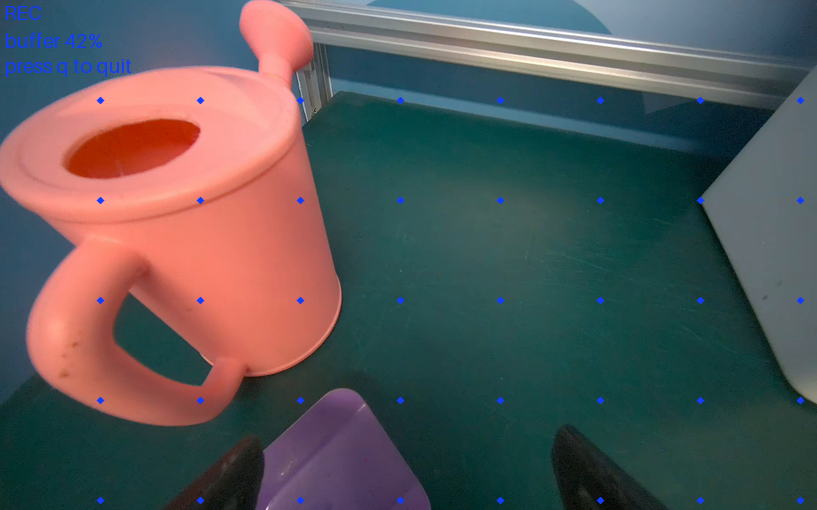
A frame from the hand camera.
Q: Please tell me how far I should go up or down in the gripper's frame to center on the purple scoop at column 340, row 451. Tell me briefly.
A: Target offset 3.7 centimetres down.
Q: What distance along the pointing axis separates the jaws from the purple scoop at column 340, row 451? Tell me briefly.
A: 2.2 centimetres along the approach axis.
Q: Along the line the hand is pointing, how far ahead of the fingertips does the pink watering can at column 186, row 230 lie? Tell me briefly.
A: Something like 2.4 centimetres.
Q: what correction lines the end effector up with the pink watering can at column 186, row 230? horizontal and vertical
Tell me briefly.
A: Roughly 6.5 centimetres left and 6.1 centimetres up.
